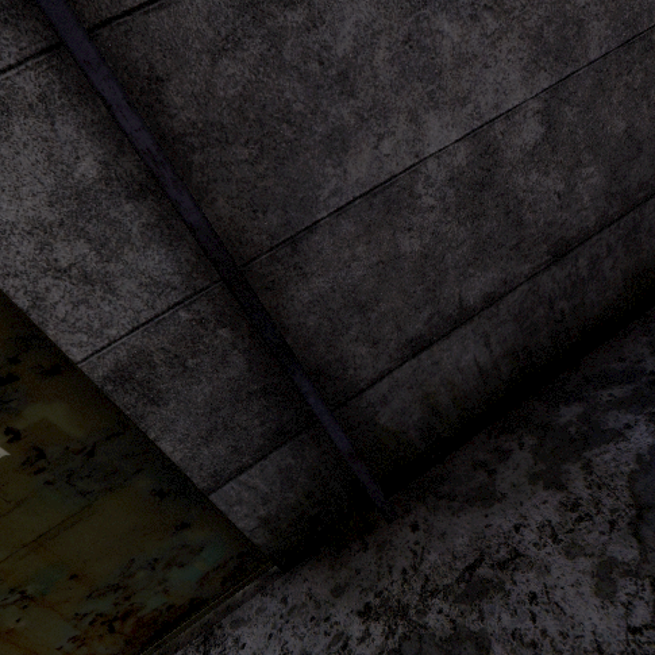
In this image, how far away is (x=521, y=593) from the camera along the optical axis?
270cm

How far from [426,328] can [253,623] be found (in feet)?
9.44

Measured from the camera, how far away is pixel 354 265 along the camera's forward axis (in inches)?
124

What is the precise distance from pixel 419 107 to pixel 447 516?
10.3 ft

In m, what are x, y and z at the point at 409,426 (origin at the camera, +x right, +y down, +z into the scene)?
(0.74, 0.89, 3.74)

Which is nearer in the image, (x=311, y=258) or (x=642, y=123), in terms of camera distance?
(x=311, y=258)

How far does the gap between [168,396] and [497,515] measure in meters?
2.66

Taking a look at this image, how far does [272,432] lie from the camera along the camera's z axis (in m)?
3.33

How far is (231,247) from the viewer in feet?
9.39

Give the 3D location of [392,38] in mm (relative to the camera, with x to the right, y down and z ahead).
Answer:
(416, -1771, 2802)

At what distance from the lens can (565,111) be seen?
3.32 meters

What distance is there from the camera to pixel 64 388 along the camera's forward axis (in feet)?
9.86

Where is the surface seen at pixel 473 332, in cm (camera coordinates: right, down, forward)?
(128, 5, 366)

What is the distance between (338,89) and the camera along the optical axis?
2791mm

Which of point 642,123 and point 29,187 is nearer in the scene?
point 29,187

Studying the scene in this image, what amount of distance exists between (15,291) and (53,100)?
1.01m

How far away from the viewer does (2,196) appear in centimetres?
245

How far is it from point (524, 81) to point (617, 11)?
93 cm

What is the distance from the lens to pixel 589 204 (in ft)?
12.0

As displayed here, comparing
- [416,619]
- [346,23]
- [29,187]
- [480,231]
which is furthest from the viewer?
[480,231]

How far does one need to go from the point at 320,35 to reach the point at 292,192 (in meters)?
0.88

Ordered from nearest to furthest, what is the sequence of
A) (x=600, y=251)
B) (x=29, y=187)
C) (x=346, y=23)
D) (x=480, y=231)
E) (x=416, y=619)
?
(x=29, y=187)
(x=346, y=23)
(x=416, y=619)
(x=480, y=231)
(x=600, y=251)

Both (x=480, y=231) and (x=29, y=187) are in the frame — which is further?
(x=480, y=231)
